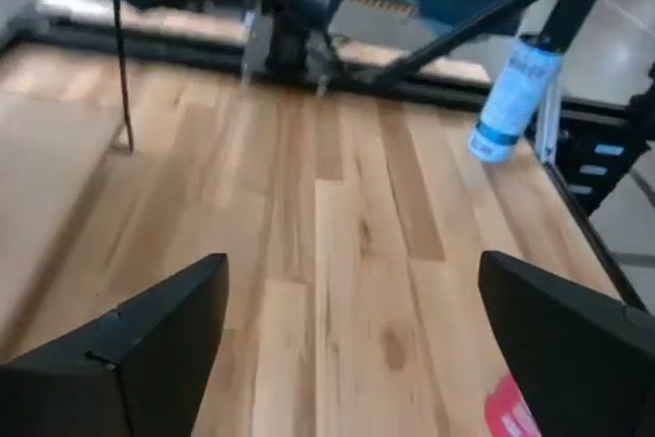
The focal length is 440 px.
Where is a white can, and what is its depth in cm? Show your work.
Pixel: (533, 65)
Endpoints: (485, 160), (540, 50)
Apparent size = √((540 − 485)² + (160 − 50)²) = 123 px
Physical size ≈ 14.8 cm
Distance from the camera = focal length × physical size / apparent size = 440 × 14.8 / 123 = 52.9 cm
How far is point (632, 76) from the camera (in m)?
3.067
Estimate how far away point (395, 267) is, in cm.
42.3
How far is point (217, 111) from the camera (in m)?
0.562
